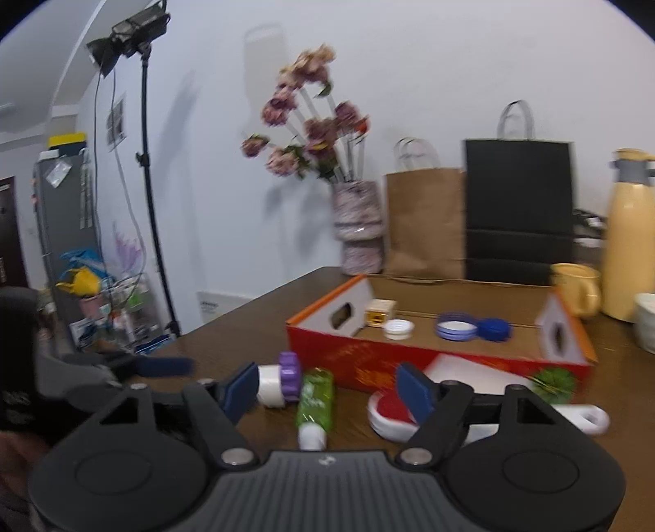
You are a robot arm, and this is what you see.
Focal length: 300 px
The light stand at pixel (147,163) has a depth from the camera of 0.779 metres.
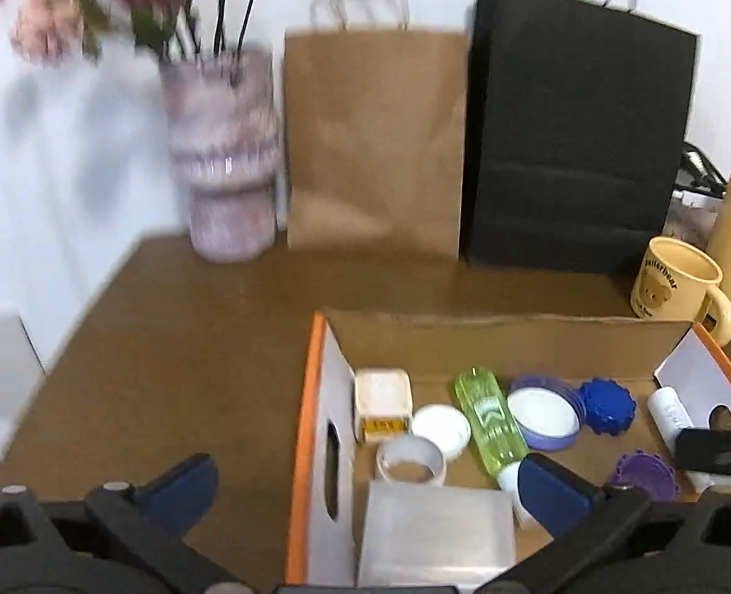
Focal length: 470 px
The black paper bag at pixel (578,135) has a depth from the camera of 0.460 metres.
